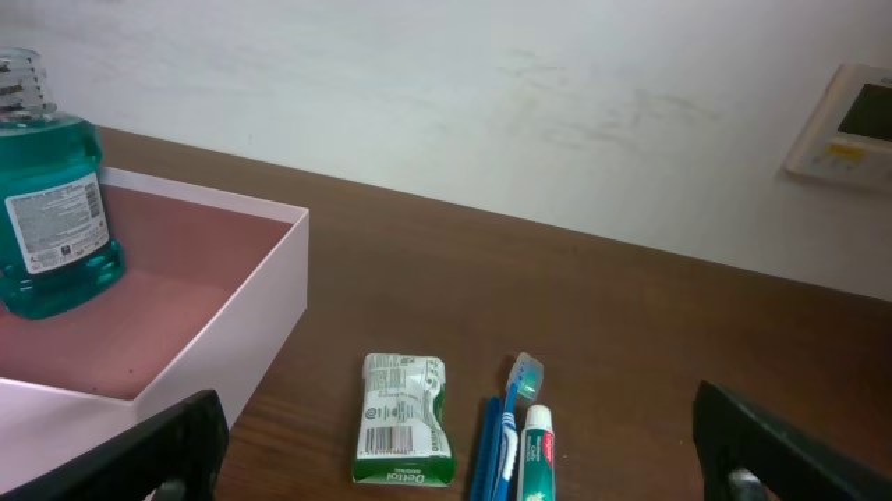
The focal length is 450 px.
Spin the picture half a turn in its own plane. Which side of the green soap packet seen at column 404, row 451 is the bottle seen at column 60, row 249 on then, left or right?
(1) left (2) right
2

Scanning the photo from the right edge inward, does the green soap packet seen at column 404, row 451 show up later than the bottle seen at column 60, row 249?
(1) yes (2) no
2

